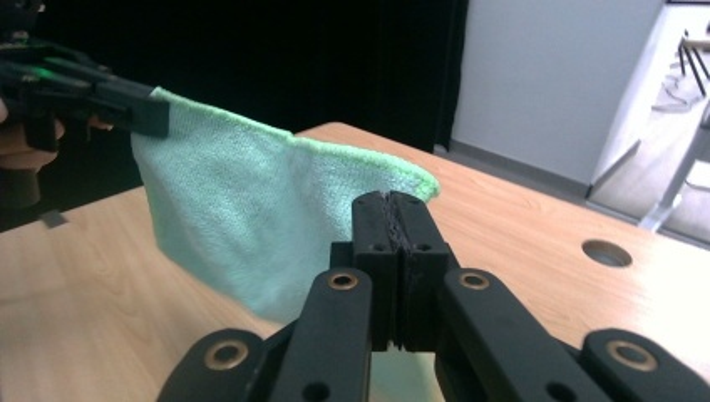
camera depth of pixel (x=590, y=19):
55.5 in
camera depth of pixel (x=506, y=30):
64.8 in
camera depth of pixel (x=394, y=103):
68.4 in
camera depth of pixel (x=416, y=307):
3.1 in
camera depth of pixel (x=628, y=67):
54.4 in
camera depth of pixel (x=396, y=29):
62.0 in
